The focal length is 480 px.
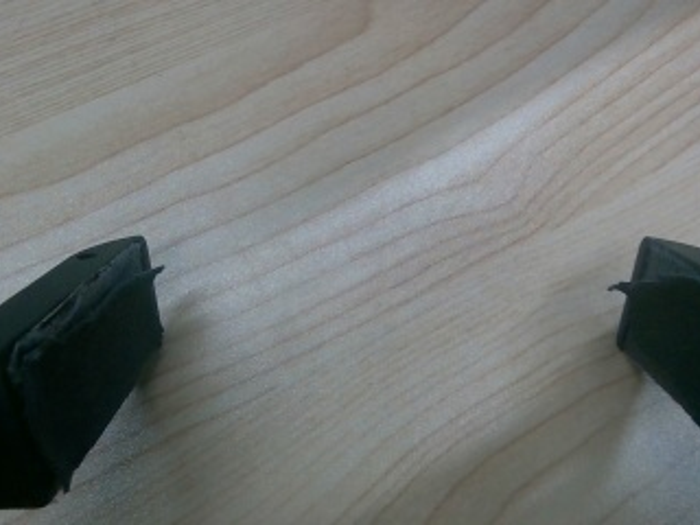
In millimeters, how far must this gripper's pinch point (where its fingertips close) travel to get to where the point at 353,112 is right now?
44

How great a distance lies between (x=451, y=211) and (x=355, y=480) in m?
0.059

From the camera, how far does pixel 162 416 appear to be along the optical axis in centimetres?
8.9

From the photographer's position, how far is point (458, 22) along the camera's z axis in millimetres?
128

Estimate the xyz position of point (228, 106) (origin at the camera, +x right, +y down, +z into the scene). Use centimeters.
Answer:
(-3.0, -3.8, 11.5)

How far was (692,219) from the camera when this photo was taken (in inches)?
4.21

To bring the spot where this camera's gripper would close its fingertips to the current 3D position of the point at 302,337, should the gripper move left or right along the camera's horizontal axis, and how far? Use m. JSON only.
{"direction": "left", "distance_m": 0.020}

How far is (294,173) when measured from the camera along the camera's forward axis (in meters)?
0.109

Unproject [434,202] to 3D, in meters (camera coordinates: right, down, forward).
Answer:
(0.019, -0.014, 0.107)

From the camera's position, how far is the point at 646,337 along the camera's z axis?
7.9 cm

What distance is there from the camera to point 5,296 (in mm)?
96

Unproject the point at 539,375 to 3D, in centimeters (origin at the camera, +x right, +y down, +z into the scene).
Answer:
(3.7, 2.2, 9.3)

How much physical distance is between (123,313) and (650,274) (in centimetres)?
8.6

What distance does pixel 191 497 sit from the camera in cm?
8.4

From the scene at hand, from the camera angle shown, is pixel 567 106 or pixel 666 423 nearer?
pixel 666 423

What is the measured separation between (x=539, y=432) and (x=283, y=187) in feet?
0.240

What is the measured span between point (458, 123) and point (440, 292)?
0.044m

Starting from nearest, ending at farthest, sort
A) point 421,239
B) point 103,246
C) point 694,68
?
point 103,246, point 421,239, point 694,68

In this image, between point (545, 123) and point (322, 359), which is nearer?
point (322, 359)

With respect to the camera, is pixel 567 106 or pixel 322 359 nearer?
pixel 322 359

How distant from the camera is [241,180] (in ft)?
0.353

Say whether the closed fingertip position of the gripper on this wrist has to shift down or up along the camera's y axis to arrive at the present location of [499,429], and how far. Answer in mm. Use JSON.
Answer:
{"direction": "down", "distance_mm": 25}

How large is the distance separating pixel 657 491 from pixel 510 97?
91mm

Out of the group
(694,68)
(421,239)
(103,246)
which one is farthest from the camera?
(694,68)

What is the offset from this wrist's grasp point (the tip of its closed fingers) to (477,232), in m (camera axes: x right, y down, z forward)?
(0.017, -0.013, -0.008)

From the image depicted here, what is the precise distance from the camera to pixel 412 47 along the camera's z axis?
12.4 centimetres

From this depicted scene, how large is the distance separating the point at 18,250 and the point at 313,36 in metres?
0.087
